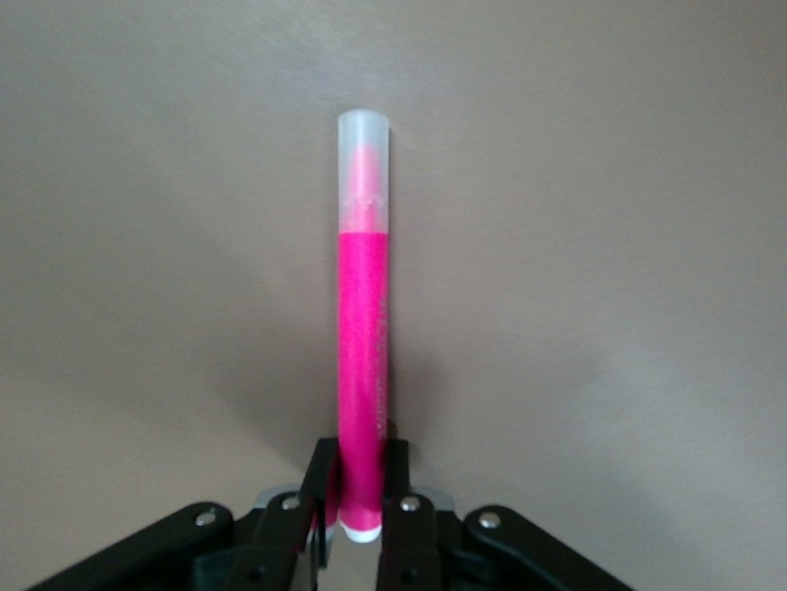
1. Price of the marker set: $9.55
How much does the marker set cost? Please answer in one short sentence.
The marker set costs $9.55.
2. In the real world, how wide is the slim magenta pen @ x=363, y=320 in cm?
1.5cm.
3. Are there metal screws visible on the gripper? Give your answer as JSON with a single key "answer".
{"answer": "yes"}
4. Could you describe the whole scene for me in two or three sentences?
A bright pink highlighter with a translucent cap sits between the black fingers of a gripper. The background is a plain, greyish-beige surface with soft shadows and nothing else on it.
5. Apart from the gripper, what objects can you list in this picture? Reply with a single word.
Highlighter
